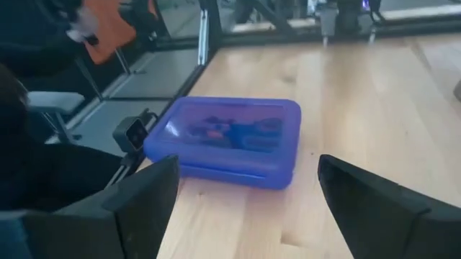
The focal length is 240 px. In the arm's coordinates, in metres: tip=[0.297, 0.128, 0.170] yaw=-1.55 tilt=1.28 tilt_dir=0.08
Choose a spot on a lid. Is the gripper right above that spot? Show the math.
Lid: at (229, 134)
Going straight down, the gripper lands: below the picture
Gap right in the picture ≈ -0.040 m
Gap up in the picture ≈ 0.215 m
Picture right, in the arm's axes = (cos(yaw), sin(yaw)) = (cos(-1.55), sin(-1.55)) = (0.021, -1.000)
Picture up, in the arm's axes = (-sin(yaw), cos(yaw)) = (1.000, 0.021)
Move = gap right · picture right + gap up · picture up = -0.040 · (0.021, -1.000) + 0.215 · (1.000, 0.021) = (0.214, 0.045) m
Goal = tip + move = (0.297, 0.128) + (0.214, 0.045) = (0.511, 0.173) m
Length of the move = √(0.214² + 0.045²) = 0.219 m
Lined up (within 0.02 m)? 0.219 ≥ 0.02, so no
